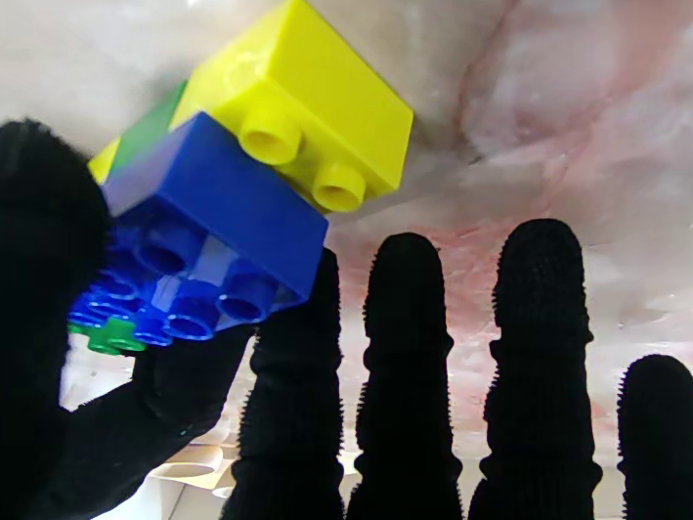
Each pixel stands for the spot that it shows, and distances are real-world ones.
Prompt: distance between point 114,85 and point 565,84?
Response: 9.2 cm

Prompt: Can you tell how far point 111,147 is from the camera?
Response: 13.8 cm

Prompt: quick q: point 565,84 under 5.3 cm from the cam? Return a boolean.
Response: False

Prompt: Estimate the camera's range to point 114,85.
Response: 12.1 cm

Prompt: What depth does the camera see point 247,190 at?
Response: 10.0 cm

Prompt: Where along the depth axis is point 64,51, counting from the camera?
Response: 11.5 cm

Prompt: From this vantage point, how far off is point 559,170?
Response: 11.7 cm

Prompt: What's the distance to point 124,49 from the camera position?
Response: 11.1 cm

